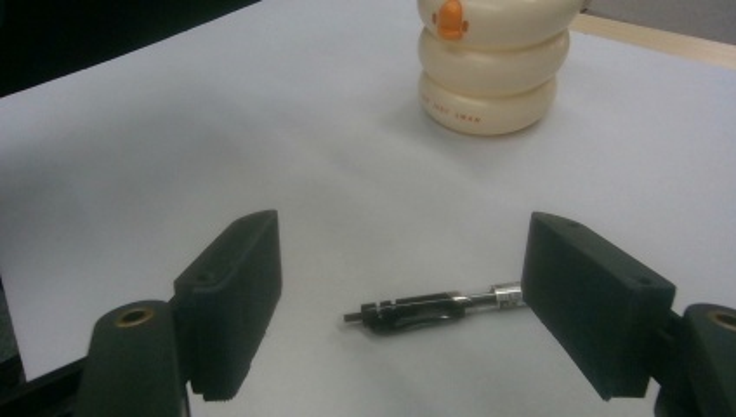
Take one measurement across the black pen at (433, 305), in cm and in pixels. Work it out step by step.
Actual size ≈ 1.5 cm
Endpoints: (432, 293), (436, 324)
Apparent size = √((436 - 432)² + (324 - 293)²) = 31 px
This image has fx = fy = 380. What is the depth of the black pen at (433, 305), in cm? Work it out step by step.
Depth = focal length · actual size / apparent size = 380 · 1.5 / 31 = 18.4 cm
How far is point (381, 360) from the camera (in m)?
0.178
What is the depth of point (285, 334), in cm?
19.2
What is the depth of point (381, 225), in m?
0.234
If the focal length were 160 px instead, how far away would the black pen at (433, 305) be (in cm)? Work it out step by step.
Depth = focal length · actual size / apparent size = 160 · 1.5 / 31 = 7.7 cm
